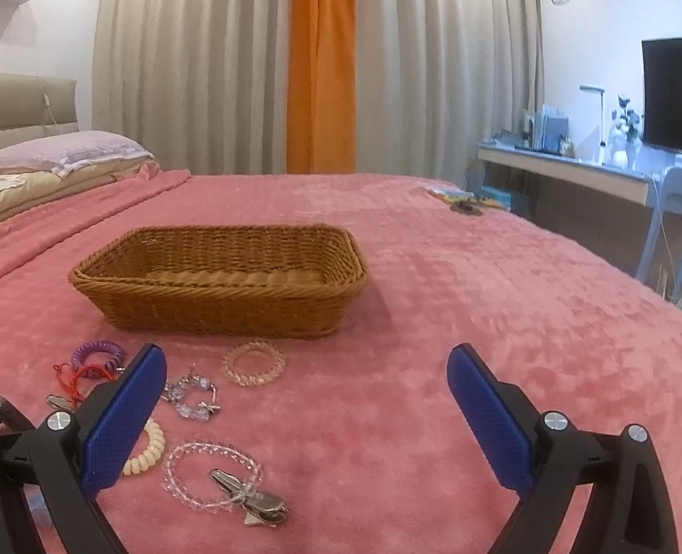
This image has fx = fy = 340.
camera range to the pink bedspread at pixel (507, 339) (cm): 31.2
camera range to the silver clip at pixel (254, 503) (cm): 14.5
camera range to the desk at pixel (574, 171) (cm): 117.7
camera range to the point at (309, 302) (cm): 27.3
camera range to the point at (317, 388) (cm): 24.7
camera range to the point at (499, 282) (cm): 43.9
